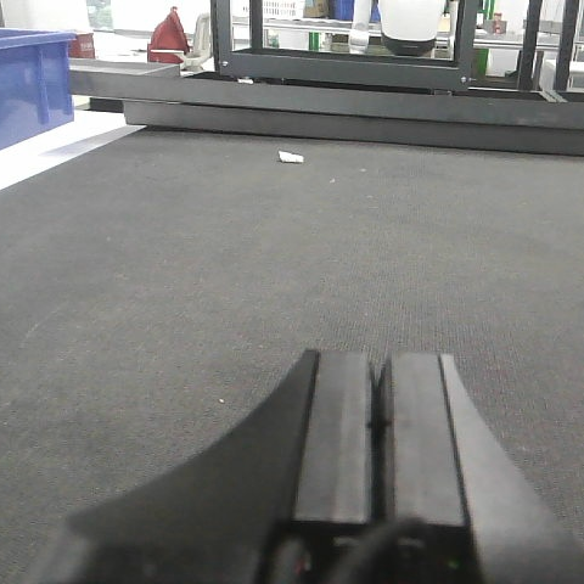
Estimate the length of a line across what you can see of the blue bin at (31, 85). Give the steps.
True span ≈ 14.8 cm
Endpoints: (31, 31), (31, 136)
Span in the image = 136 - 31 = 105 px
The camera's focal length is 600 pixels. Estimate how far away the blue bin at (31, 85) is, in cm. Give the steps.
Depth = focal length × true span / span in the image = 600 × 14.8 / 105 = 84.6 cm
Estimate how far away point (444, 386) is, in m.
0.10
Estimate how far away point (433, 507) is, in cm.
7.6
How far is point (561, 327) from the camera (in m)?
0.44
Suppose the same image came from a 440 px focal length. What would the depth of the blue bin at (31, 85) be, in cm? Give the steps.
Depth = focal length × true span / span in the image = 440 × 14.8 / 105 = 62.0 cm
